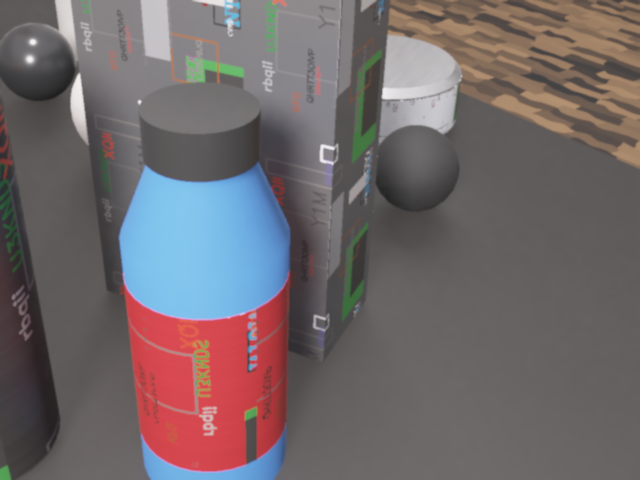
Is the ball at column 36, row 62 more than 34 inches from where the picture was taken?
no

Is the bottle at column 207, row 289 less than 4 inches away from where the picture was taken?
no

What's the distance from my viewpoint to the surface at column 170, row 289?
around 8.6 inches

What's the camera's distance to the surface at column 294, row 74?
around 10.3 inches

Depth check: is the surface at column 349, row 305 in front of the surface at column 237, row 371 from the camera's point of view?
no

